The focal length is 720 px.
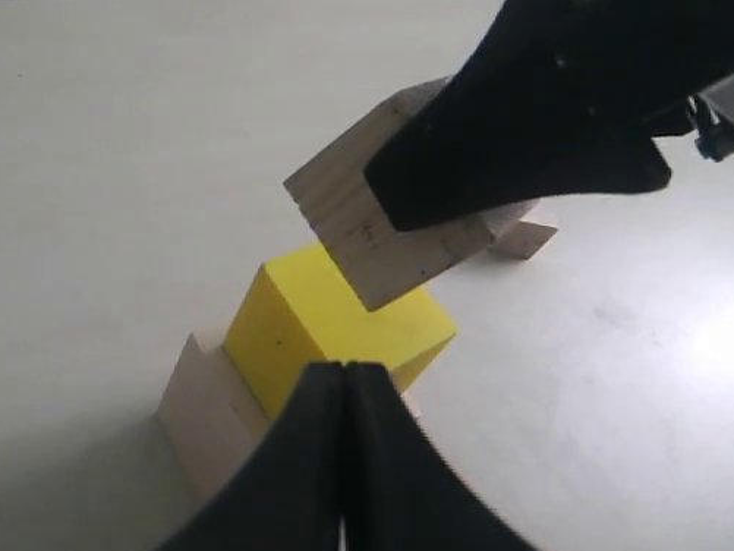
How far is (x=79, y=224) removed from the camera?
0.420 m

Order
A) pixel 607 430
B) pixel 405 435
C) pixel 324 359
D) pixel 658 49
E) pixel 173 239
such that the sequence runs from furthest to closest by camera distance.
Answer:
pixel 607 430
pixel 173 239
pixel 324 359
pixel 658 49
pixel 405 435

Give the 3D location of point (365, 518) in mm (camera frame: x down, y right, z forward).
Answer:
(26, 0, 81)

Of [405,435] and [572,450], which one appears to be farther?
[572,450]

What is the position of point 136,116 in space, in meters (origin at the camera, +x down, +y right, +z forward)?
(-0.110, -0.159, 0.488)

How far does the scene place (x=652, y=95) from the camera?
153 millimetres

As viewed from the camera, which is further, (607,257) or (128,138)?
(607,257)

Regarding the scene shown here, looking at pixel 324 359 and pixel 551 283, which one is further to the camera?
pixel 551 283

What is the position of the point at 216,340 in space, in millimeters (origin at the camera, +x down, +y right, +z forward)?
(28, -65, 313)

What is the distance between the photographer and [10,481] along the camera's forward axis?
32.8 centimetres

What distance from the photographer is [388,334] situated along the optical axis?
0.280m

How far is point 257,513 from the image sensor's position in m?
0.075

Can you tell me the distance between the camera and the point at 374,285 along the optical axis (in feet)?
0.756

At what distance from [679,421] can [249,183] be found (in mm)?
335

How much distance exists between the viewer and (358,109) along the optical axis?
58.5 centimetres

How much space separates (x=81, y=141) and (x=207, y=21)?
18.3cm

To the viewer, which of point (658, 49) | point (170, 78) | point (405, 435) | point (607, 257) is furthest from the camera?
point (607, 257)

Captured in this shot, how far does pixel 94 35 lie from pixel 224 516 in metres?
0.524

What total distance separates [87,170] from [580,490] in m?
0.358

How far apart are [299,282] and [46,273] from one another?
0.192m

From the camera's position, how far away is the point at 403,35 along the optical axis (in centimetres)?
68.0

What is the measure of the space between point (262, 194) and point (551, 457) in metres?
0.249

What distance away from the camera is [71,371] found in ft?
1.204
